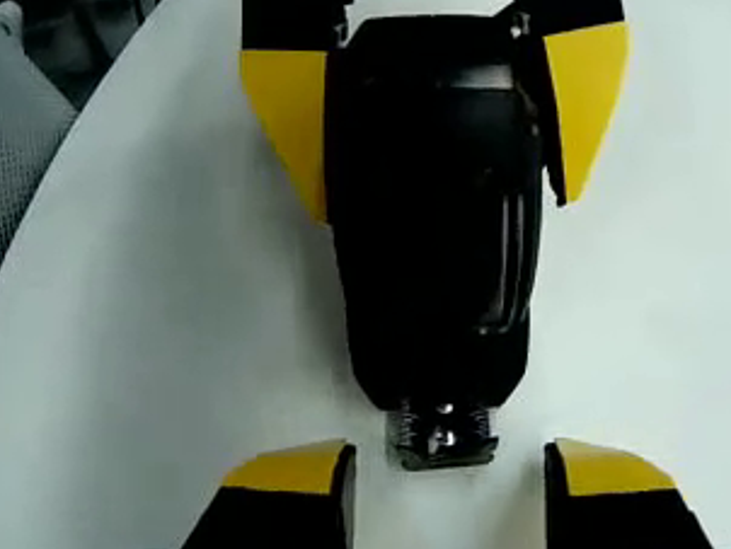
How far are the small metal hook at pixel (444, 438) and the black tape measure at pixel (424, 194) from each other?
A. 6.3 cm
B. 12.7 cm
A
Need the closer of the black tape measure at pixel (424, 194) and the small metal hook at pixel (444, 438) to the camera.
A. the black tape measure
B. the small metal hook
A
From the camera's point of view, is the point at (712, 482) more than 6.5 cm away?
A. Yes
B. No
A
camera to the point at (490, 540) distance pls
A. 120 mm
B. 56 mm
A
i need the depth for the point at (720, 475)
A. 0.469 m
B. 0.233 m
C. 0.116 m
C
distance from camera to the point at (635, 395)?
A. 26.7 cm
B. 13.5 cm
B
